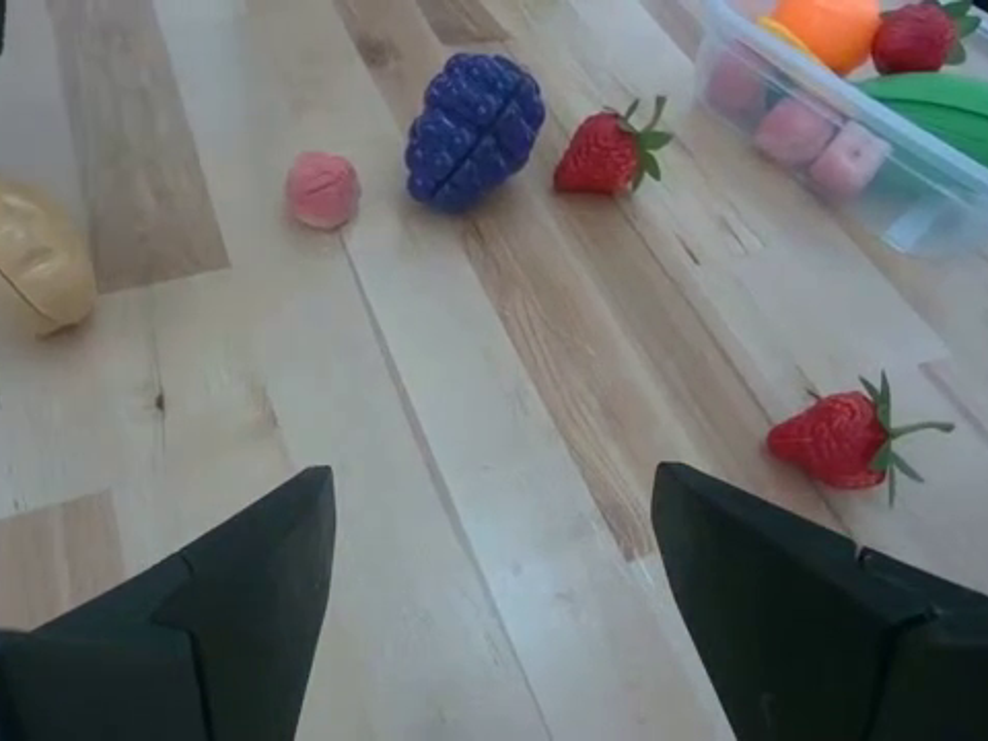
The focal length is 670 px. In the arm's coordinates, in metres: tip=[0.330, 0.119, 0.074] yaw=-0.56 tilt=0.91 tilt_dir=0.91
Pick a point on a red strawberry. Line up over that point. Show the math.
Red strawberry: at (921, 29)
Spot straight below the gripper: (424, 611)
Error right in the image ≈ 0.214 m
Error up in the image ≈ 0.244 m
Image right, in the arm's axes = (cos(yaw), sin(yaw)) = (cos(-0.56), sin(-0.56)) = (0.847, -0.531)
Image up, in the arm's axes = (-sin(yaw), cos(yaw)) = (0.531, 0.847)
Move = error right * image right + error up * image up = 0.214 * (0.847, -0.531) + 0.244 * (0.531, 0.847) = (0.311, 0.093) m
New position = tip + move = (0.330, 0.119) + (0.311, 0.093) = (0.641, 0.212) m
Distance to move = sqrt(0.311^2 + 0.093^2) = 0.325 m
Already lined up (within 0.02 m)? 0.325 >= 0.02, so no
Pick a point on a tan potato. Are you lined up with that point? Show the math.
Tan potato: at (3, 239)
Spot straight below the gripper: (424, 611)
Error right in the image ≈ -0.130 m
Error up in the image ≈ 0.094 m
Image right, in the arm's axes = (cos(yaw), sin(yaw)) = (cos(-0.56), sin(-0.56)) = (0.847, -0.531)
Image up, in the arm's axes = (-sin(yaw), cos(yaw)) = (0.531, 0.847)
Move = error right * image right + error up * image up = -0.130 * (0.847, -0.531) + 0.094 * (0.531, 0.847) = (-0.060, 0.149) m
New position = tip + move = (0.330, 0.119) + (-0.060, 0.149) = (0.270, 0.268) m
Distance to move = sqrt((-0.060)^2 + 0.149^2) = 0.161 m
Lined up (within 0.02 m)? 0.161 >= 0.02, so no
